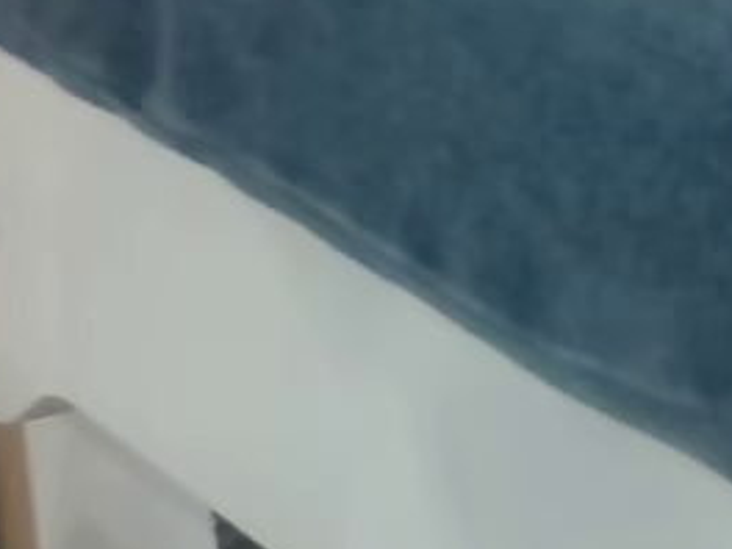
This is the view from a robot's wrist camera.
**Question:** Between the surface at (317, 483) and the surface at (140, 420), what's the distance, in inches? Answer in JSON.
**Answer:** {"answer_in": 3}

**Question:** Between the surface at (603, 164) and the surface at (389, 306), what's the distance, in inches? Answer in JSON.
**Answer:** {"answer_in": 3}

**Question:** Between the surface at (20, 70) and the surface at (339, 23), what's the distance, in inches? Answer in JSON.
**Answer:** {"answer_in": 6}

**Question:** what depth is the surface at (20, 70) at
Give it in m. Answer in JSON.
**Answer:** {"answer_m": 0.35}

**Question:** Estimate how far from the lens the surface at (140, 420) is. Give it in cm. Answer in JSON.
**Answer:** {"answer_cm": 35}

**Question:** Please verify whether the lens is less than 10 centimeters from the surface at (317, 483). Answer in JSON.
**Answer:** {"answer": false}

